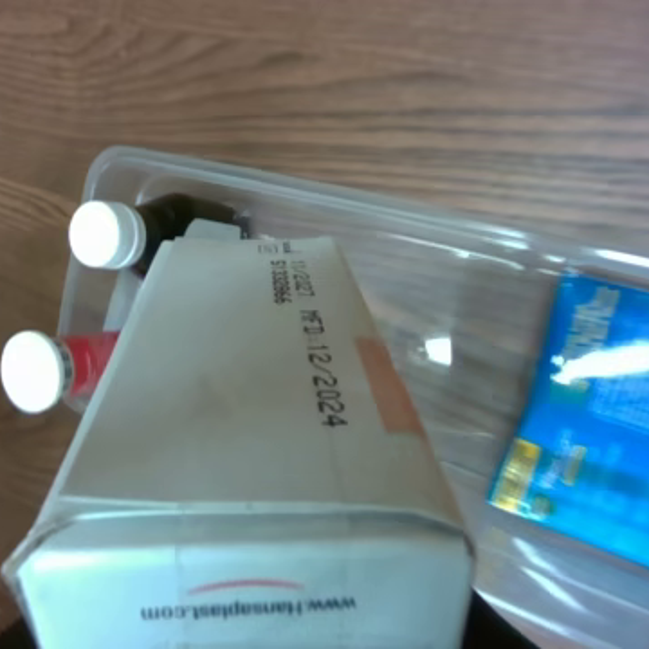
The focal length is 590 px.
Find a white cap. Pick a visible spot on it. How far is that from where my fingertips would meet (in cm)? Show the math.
Where the fingertips would meet: pixel (254, 536), depth ≈ 9.5 cm
White cap: pixel (107, 226), depth ≈ 26.0 cm
Forward = object depth − fingertip depth = 26.0 − 9.5 = 16.5 cm
Right of the fingertips ≈ -6.6 cm
Down from the fingertips ≈ -7.7 cm
Distance = √(forward² + right² + down²) = √(16.5² + (-6.6)² + (-7.7)²) = 19.4 cm
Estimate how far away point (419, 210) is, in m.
0.313
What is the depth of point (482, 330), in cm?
30.0
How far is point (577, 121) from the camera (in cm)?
27.8
